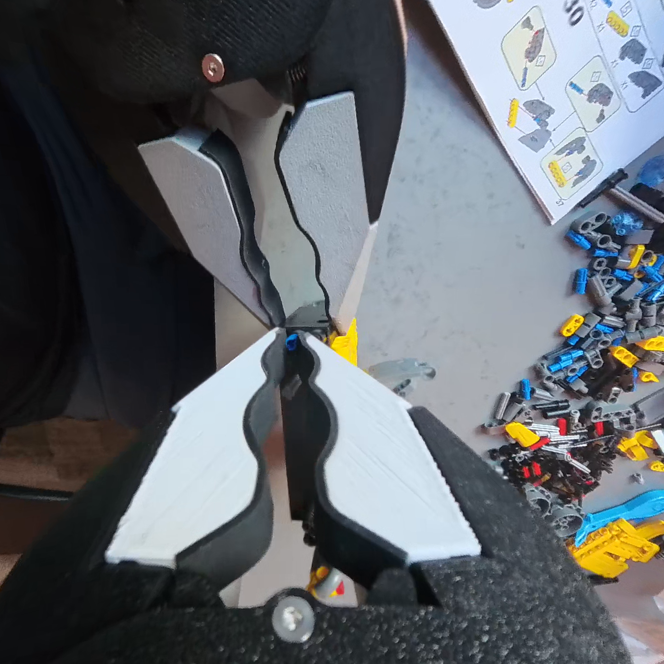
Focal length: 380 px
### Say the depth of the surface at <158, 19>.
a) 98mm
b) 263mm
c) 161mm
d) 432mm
a)

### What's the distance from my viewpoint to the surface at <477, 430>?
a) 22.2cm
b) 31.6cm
b)

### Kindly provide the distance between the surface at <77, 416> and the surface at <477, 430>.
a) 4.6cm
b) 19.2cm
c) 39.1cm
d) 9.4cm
c)

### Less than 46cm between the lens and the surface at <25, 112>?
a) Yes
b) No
a)

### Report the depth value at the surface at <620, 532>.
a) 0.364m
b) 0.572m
a)

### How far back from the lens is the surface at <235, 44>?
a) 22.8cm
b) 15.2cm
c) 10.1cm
c)

